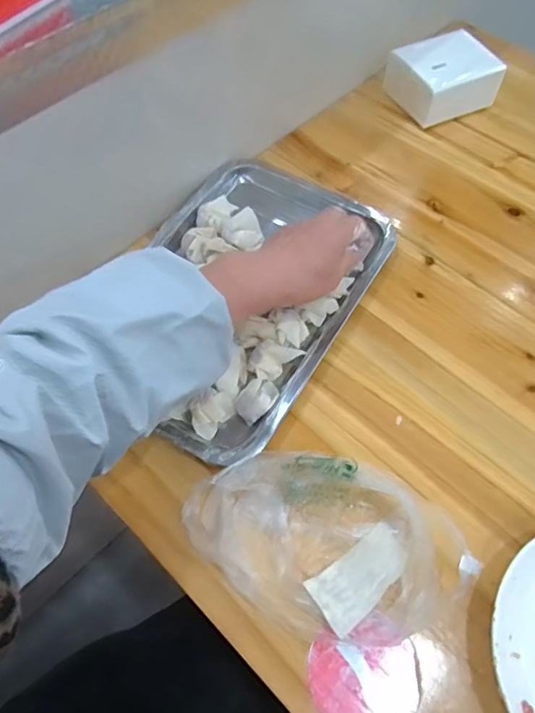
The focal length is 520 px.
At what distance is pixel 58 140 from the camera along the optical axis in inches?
16.09

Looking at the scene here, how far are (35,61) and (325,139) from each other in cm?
34.8

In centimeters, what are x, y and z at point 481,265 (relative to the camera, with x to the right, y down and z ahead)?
(21.5, -9.1, 52.7)

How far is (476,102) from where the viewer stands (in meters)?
0.628

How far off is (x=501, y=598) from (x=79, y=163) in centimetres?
45.9

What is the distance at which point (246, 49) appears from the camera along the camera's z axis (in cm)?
49.3

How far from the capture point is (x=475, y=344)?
0.481m

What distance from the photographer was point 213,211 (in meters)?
0.519

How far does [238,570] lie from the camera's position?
37.5 cm

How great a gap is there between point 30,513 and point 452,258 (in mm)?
446

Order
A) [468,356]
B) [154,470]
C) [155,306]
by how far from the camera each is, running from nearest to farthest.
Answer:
[155,306], [154,470], [468,356]

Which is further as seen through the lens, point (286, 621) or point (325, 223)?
point (325, 223)

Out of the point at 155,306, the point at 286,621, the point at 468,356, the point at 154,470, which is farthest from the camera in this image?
the point at 468,356

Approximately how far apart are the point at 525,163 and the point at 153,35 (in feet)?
1.410

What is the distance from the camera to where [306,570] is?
15.05 inches

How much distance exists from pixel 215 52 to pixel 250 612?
0.456 m

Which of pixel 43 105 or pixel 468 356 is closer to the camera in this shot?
pixel 43 105

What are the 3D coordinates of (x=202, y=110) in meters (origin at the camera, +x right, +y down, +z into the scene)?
(-0.060, -0.229, 0.490)

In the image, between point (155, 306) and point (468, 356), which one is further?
point (468, 356)

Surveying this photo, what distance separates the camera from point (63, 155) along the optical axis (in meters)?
0.421

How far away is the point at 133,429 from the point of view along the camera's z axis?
316 mm

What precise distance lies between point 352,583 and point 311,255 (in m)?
0.251

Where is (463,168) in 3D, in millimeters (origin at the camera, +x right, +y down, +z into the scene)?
(221, -212, 593)
